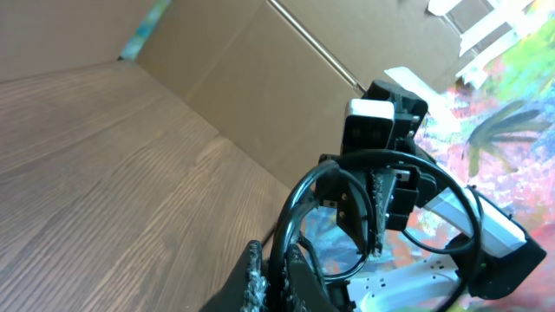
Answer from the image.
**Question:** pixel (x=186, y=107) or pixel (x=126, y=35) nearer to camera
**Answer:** Pixel (x=126, y=35)

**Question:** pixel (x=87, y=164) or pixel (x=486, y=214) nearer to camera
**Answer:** Pixel (x=486, y=214)

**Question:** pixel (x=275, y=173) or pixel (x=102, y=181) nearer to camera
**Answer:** Pixel (x=102, y=181)

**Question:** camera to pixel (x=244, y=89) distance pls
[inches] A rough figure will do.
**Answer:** Approx. 37 inches

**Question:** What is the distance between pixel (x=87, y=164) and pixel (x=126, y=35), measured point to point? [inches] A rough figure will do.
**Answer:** Approx. 18 inches

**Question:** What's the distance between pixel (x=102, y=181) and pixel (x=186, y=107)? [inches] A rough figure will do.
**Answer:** Approx. 19 inches

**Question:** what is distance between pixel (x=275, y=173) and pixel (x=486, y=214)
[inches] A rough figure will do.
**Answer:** Approx. 28 inches

